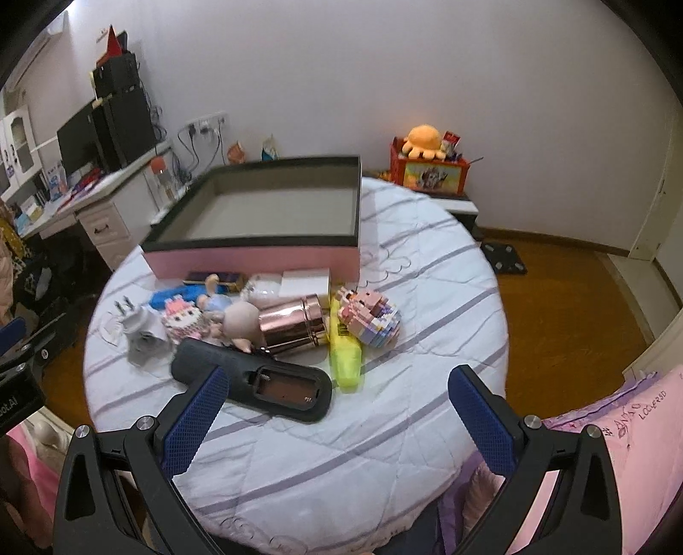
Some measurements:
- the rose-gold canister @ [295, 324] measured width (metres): 0.052
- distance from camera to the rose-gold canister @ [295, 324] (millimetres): 210
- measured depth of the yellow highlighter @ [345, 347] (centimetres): 21.8
